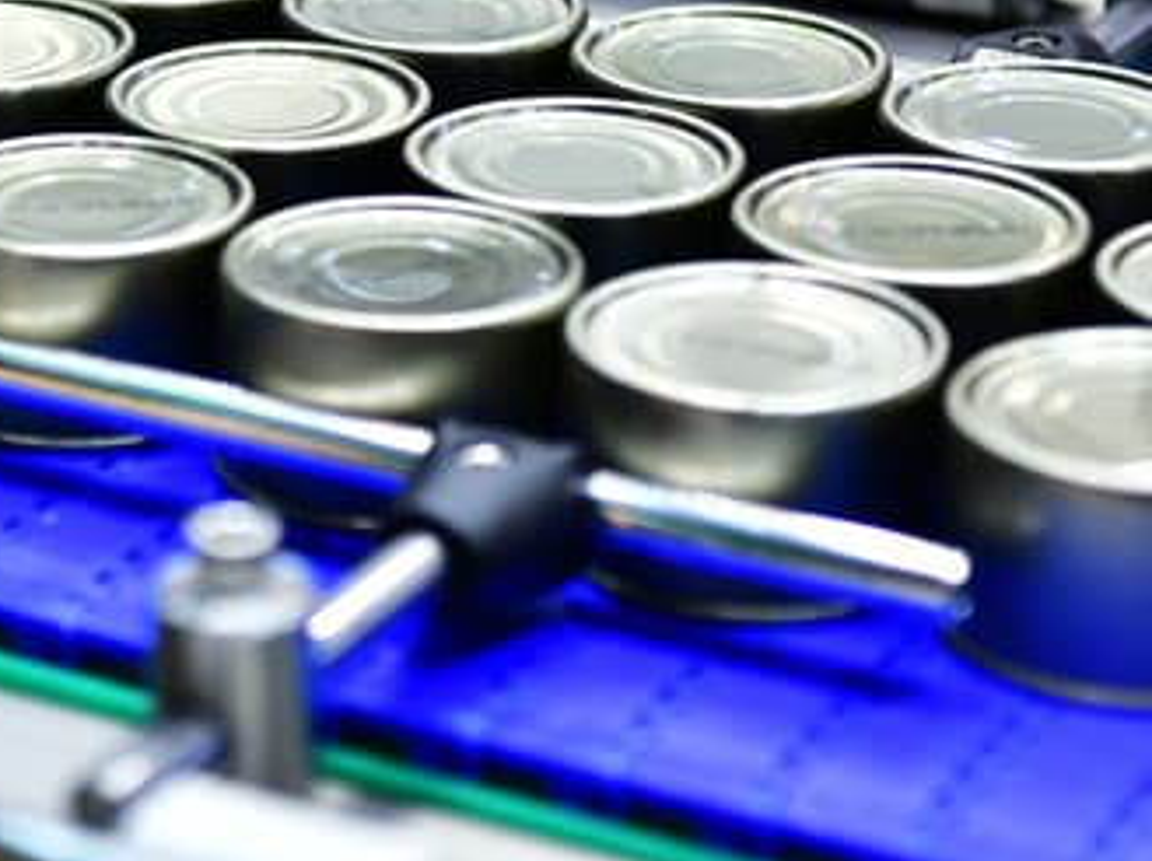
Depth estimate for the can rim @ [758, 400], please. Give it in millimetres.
around 1104 millimetres

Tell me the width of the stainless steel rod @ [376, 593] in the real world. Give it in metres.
around 0.013 metres

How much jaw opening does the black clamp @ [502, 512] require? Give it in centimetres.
around 3.5 centimetres

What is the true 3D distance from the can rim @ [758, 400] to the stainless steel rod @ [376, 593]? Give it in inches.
around 4.4 inches

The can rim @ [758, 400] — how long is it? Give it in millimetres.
around 87 millimetres

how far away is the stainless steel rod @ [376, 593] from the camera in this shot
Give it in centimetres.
around 104.5 centimetres

